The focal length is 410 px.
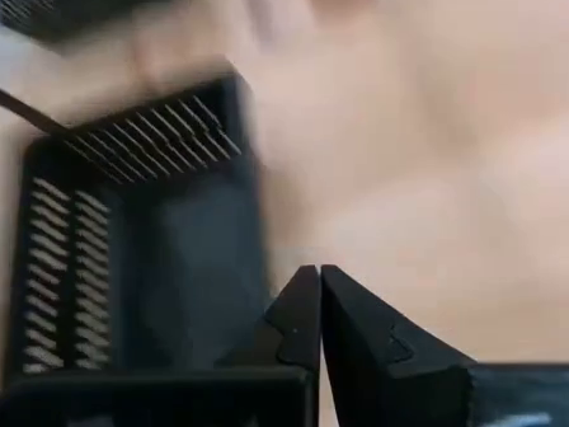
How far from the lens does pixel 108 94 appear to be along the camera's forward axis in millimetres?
322

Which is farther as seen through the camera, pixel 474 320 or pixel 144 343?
pixel 144 343

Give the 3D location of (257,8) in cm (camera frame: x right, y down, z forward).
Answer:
(-2.0, -15.2, 30.3)

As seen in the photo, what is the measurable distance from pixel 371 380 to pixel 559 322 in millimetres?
136

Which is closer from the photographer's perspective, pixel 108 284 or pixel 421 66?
pixel 421 66

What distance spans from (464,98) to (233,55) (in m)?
0.171

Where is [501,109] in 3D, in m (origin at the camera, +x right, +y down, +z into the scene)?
(0.099, -0.047, 0.188)

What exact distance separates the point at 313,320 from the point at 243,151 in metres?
0.159

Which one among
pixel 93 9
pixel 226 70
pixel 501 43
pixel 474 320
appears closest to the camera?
pixel 474 320

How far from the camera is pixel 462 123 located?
0.626 feet

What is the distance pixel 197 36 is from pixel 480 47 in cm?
20.5

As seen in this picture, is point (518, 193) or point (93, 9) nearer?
point (518, 193)

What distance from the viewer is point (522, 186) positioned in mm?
177

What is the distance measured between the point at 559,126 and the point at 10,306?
0.275 meters

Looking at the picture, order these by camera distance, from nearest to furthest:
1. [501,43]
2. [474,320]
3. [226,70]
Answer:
[474,320]
[501,43]
[226,70]

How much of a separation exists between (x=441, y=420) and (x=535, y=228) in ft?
0.516

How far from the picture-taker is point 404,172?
193mm

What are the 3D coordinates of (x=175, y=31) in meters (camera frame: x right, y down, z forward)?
(-0.085, -0.143, 0.321)

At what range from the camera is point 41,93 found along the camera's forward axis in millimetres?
346

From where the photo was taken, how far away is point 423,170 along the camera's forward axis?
0.625 ft

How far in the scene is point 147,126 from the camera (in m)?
0.231

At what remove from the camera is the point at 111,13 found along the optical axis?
13.06 inches

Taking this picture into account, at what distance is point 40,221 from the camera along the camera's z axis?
22.4 cm
